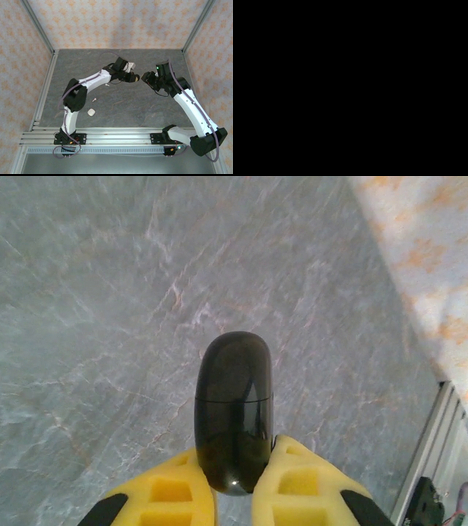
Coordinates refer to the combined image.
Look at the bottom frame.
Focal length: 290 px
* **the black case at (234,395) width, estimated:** 21 millimeters
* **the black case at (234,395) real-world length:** 44 millimeters
